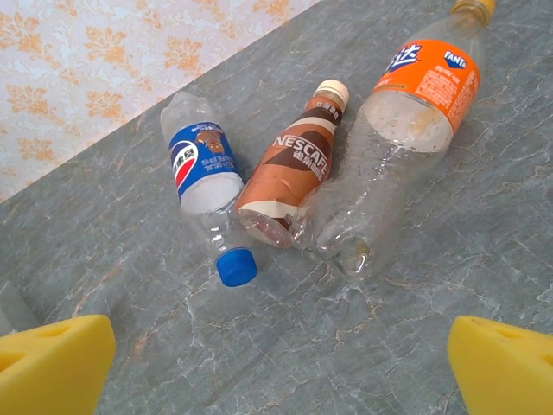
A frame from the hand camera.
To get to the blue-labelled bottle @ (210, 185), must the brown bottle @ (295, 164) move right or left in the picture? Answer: left
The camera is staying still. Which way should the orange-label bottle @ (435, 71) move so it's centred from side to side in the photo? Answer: left
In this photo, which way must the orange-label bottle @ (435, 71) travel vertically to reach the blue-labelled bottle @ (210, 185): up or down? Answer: down
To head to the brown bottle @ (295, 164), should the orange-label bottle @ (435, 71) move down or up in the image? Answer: down
